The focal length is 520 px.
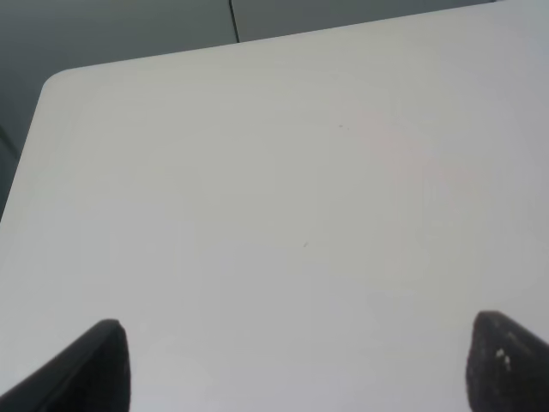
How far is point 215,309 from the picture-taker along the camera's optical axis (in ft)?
1.330

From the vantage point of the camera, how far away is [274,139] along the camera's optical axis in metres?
0.522

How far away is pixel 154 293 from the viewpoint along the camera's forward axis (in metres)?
0.422

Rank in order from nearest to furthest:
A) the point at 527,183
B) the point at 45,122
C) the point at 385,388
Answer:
the point at 385,388
the point at 527,183
the point at 45,122

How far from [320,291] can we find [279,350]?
0.056m

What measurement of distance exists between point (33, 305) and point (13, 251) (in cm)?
6.7

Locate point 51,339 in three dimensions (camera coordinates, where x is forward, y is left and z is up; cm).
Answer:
(40.7, 17.2, -10.6)

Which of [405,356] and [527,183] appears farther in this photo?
[527,183]

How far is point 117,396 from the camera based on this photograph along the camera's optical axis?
4.30 inches

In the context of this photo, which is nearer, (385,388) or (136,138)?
(385,388)

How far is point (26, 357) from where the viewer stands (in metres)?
0.400

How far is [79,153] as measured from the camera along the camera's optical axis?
54.4 cm

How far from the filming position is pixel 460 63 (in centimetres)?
56.6

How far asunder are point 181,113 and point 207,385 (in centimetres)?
30.5

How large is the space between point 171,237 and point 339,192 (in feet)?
0.504

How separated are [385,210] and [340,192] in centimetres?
4.3

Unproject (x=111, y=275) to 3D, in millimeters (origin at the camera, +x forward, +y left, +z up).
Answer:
(438, 135, -60)

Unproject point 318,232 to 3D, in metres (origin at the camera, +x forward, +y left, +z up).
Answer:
(0.440, -0.038, -0.025)

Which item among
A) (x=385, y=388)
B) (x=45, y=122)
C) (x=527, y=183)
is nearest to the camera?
(x=385, y=388)

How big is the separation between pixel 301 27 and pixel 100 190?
45.2 centimetres

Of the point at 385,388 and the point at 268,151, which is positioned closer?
the point at 385,388

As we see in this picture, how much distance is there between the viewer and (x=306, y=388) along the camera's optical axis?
35.8 cm

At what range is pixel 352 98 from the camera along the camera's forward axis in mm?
549
